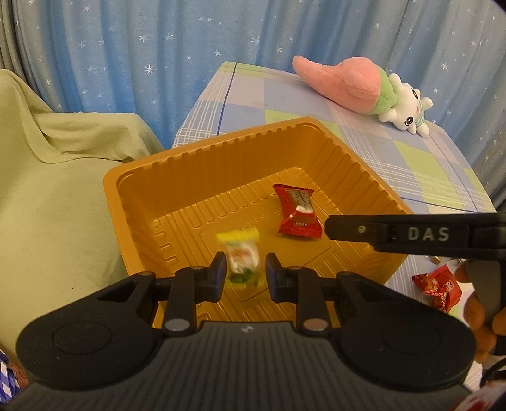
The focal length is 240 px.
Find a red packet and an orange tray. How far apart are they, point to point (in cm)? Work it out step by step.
Red packet: pixel (299, 221), depth: about 24.4 cm
Orange tray: pixel (169, 200), depth: about 24.4 cm
Difference in the image plane: about 14.0 cm
Depth difference = 24.4 - 24.4 = 0.0 cm
Distance = sqrt(difference in the image plane^2 + depth difference^2) = sqrt(14.0^2 + 0.0^2) = 14.0 cm
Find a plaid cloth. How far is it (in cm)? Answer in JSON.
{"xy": [427, 171], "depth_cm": 39.9}
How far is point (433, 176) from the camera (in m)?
0.393
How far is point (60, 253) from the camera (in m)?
0.500
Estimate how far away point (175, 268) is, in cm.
21.4
